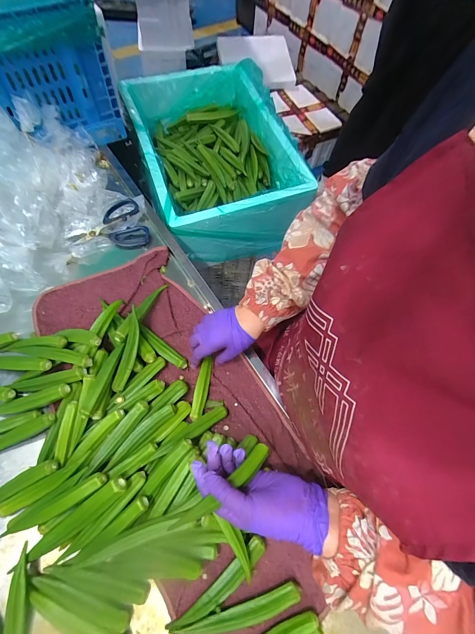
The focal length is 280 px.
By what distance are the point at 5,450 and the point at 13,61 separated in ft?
2.120

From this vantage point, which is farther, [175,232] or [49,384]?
[175,232]

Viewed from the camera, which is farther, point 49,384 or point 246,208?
point 246,208

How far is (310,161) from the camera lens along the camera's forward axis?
1.828m

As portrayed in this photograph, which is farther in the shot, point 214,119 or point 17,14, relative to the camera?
point 214,119

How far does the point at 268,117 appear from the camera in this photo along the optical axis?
0.773 meters

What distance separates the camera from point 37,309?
49.3 cm

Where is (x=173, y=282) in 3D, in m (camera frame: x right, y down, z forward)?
(-0.124, -0.060, 0.545)

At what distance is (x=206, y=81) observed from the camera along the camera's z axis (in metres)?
0.880

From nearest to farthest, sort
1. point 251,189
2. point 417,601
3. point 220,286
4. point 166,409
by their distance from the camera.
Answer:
point 417,601, point 166,409, point 251,189, point 220,286

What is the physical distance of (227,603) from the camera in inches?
12.46

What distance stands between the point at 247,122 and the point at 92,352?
785 mm

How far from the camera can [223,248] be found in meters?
0.732

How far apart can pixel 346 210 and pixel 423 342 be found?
9.26 inches

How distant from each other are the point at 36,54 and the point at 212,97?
0.497 meters

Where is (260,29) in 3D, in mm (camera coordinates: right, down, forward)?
(133, -1706, 1911)

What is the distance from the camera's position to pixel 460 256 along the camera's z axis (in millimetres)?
177

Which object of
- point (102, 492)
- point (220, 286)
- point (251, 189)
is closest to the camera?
point (102, 492)

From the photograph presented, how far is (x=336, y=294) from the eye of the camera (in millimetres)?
243

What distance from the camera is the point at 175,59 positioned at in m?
2.123

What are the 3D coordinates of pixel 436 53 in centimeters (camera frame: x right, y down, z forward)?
(68.3, -88.9, 110.2)

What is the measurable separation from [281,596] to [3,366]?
51.4 cm

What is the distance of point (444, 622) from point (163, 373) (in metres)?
0.415
